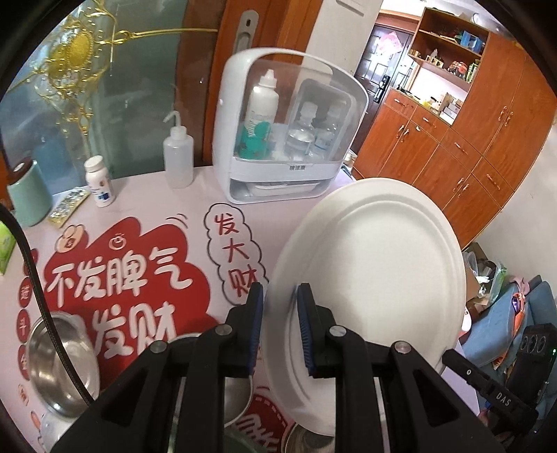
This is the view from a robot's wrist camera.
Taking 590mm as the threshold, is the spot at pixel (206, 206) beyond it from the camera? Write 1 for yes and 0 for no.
0
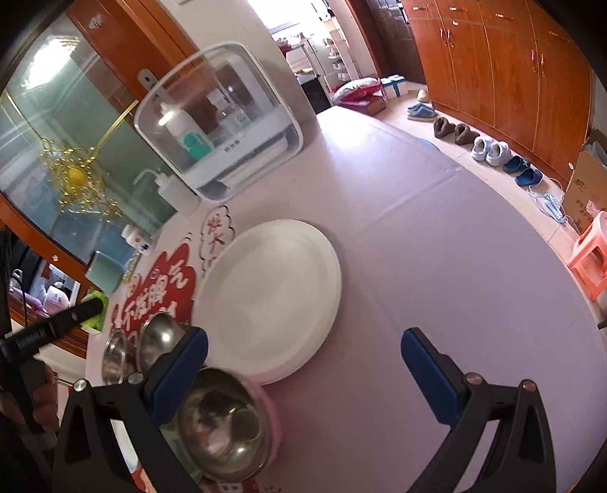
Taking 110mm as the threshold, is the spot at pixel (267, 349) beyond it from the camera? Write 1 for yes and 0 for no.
1
